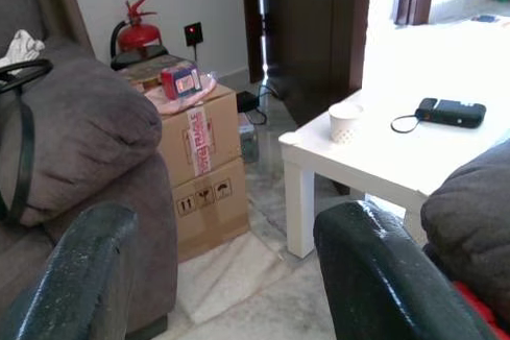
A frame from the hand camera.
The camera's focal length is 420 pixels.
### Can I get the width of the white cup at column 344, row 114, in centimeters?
roughly 5.6cm

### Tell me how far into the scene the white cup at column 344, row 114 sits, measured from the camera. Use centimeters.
Approximately 84.3cm.

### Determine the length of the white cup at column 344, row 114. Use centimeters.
Maybe 8.3cm.

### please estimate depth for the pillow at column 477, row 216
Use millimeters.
Around 378mm.

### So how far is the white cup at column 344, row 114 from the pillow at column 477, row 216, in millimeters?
It's about 499mm.

